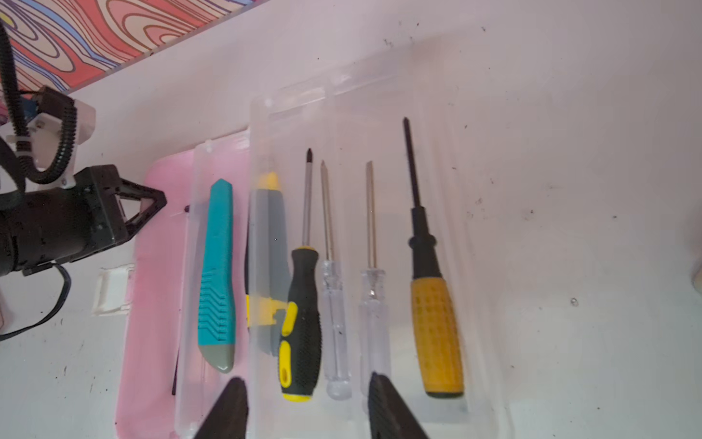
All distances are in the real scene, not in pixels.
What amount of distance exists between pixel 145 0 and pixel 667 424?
74.4 cm

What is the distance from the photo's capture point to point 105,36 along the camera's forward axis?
51.0 cm

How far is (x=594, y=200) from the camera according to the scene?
0.30m

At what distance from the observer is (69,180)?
0.833ft

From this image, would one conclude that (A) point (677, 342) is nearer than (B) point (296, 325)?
No

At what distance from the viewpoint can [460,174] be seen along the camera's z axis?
1.093ft

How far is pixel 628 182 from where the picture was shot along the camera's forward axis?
11.83 inches

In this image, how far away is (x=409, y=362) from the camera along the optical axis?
29.6 cm

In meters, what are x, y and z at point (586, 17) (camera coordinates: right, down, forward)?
(0.225, -0.186, 0.350)

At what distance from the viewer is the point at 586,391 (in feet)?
0.88

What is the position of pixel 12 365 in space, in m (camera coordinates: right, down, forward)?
(-0.487, 0.198, 0.400)

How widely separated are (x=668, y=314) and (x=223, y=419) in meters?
0.32

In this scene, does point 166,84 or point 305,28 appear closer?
point 305,28

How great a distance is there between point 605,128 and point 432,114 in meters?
0.14

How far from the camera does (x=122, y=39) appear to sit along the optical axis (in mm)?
520

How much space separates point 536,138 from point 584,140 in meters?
0.04

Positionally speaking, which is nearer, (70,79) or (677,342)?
(677,342)
